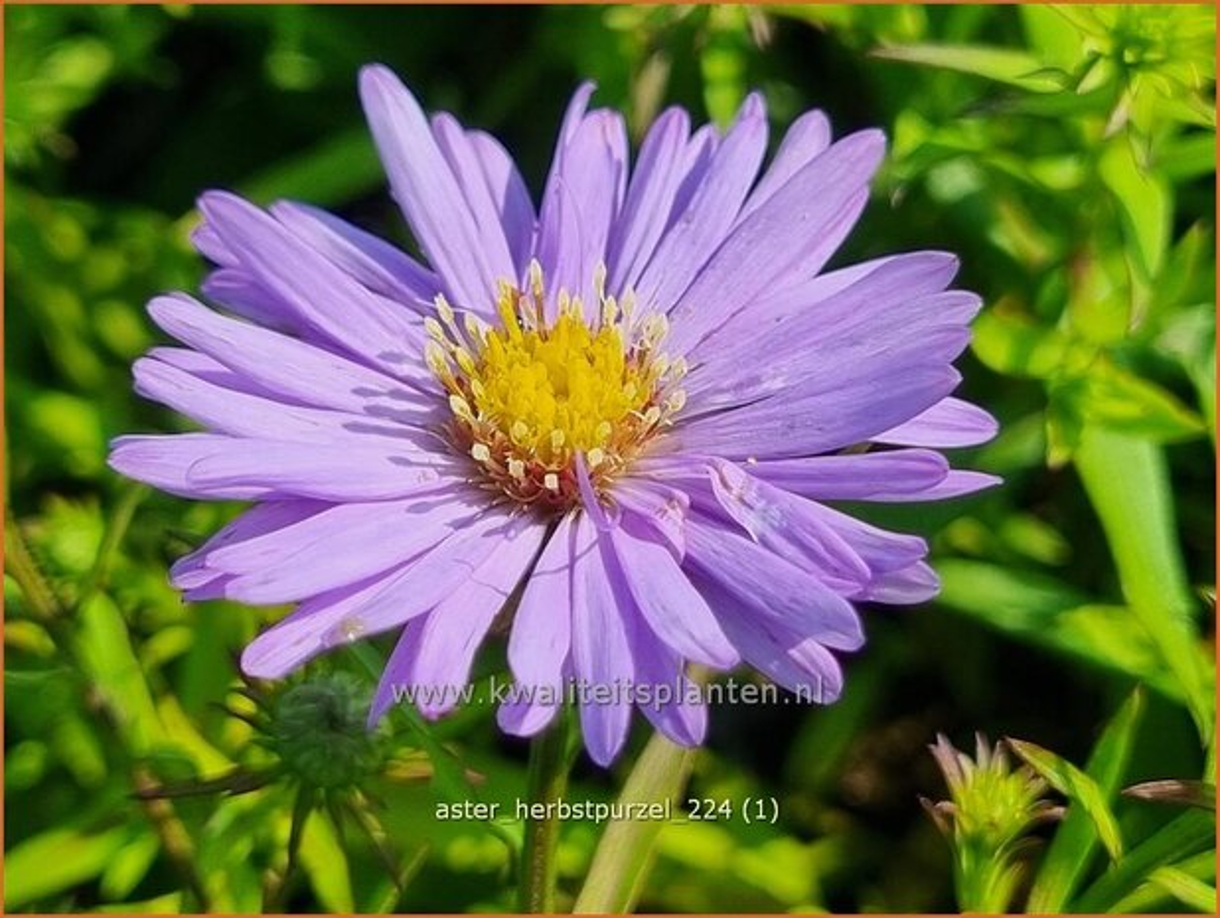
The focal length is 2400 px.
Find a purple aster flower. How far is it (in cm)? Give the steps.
Position in the image: (567, 411)
Endpoints: (117, 441), (982, 411)
Size in pixels = sqrt((982 - 117)^2 + (441 - 411)^2) = 866 px
Real size: about 3.6 cm
Depth = focal length * real size / size in pixels = 2400 * 3.6 / 866 = 10.0 cm
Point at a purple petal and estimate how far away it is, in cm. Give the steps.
Position in the image: (836, 352)
Endpoints: (687, 391), (978, 308)
Size in pixels = sqrt((978 - 687)^2 + (391 - 308)^2) = 303 px
Real size: about 1.2 cm
Depth = focal length * real size / size in pixels = 2400 * 1.2 / 303 = 9.5 cm
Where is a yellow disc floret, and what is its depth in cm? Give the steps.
Position in the image: (553, 389)
Endpoints: (441, 382), (680, 389)
Size in pixels = sqrt((680 - 441)^2 + (389 - 382)^2) = 239 px
Real size: about 1.0 cm
Depth = focal length * real size / size in pixels = 2400 * 1.0 / 239 = 10.0 cm
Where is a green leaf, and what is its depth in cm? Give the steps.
Position in the image: (1147, 557)
Endpoints: (1096, 427), (1211, 735)
Size in pixels = sqrt((1211 - 1096)^2 + (735 - 427)^2) = 329 px
Real size: about 1.6 cm
Depth = focal length * real size / size in pixels = 2400 * 1.6 / 329 = 11.7 cm
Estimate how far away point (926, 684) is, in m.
0.14
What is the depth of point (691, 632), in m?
0.09
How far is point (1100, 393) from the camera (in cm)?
11.4
